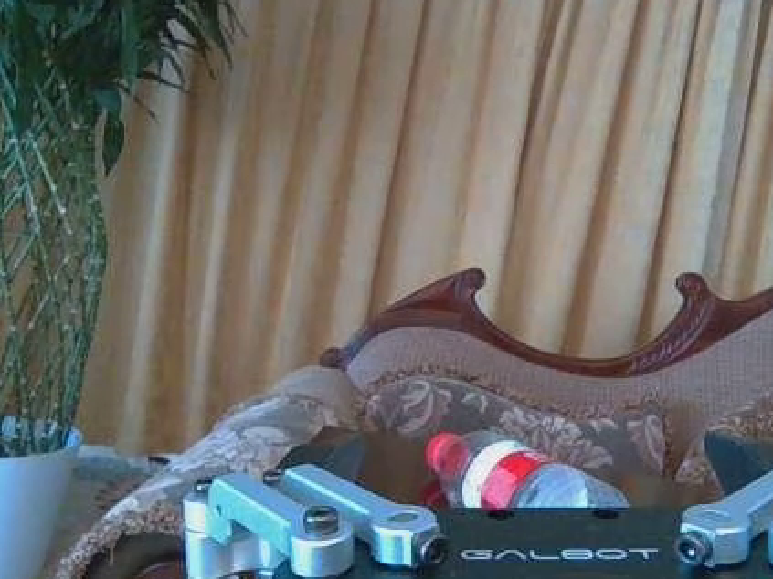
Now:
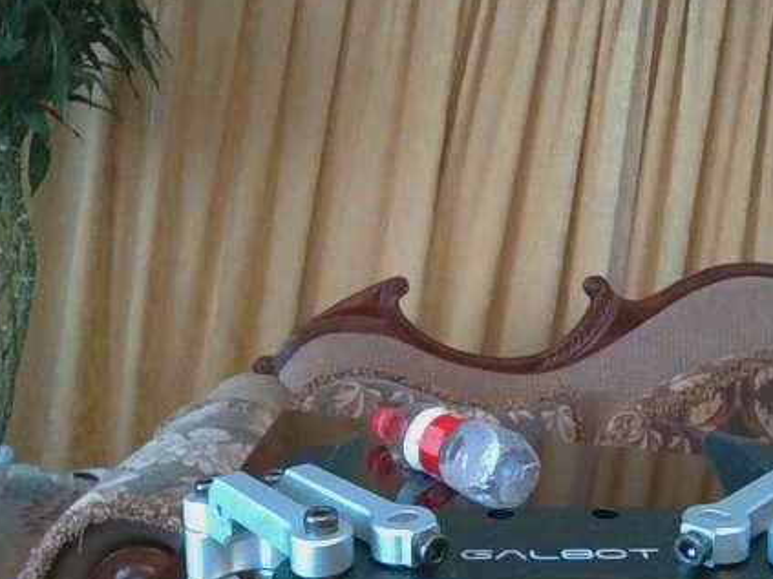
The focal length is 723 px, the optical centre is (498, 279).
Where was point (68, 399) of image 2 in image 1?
[143, 383]
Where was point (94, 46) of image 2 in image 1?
[170, 24]
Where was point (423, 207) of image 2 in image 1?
[503, 194]
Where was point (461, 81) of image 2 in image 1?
[547, 60]
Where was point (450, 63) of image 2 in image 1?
[536, 40]
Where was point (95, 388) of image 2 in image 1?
[169, 373]
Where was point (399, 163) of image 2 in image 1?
[479, 147]
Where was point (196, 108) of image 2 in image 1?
[273, 89]
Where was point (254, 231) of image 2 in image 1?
[329, 216]
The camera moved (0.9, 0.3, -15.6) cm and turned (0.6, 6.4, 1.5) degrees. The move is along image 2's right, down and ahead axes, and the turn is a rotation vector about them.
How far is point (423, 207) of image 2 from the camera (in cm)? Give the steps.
Same point in image 1: (503, 194)
Lens distortion: small
Corrected for the turn = (503, 194) rotated by (-0.6, -6.4, -1.5) degrees = (420, 202)
Disparity in y = 202 − 207 = -5 px, too small to triangulate
Depth by eye ≈ 243.7 cm
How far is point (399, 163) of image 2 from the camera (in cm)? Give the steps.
Same point in image 1: (479, 147)
Lens distortion: small
Corrected for the turn = (479, 147) rotated by (-0.6, -6.4, -1.5) degrees = (394, 155)
Disparity in y = 155 − 163 = -8 px, too small to triangulate
Depth by eye ≈ 246.1 cm
